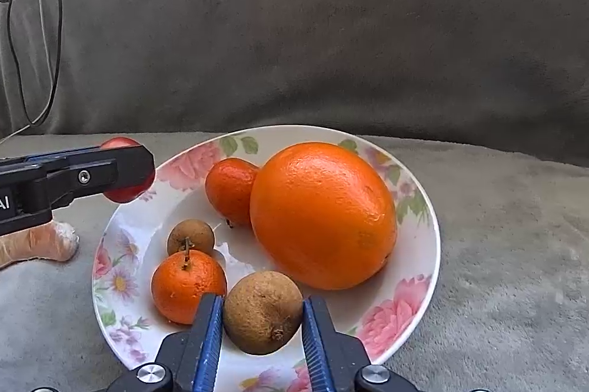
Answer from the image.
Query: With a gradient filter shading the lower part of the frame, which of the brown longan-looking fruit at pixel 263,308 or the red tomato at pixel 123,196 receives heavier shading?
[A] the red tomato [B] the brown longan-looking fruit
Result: B
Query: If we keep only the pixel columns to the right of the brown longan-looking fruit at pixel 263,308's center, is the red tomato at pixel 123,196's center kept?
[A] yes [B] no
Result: B
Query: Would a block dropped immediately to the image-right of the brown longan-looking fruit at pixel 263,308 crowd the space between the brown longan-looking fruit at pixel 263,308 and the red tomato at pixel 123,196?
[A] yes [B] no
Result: B
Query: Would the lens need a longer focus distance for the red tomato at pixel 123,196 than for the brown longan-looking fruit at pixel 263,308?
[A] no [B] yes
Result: B
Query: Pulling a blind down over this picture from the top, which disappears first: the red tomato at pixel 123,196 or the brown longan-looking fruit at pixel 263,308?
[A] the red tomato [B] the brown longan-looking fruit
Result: A
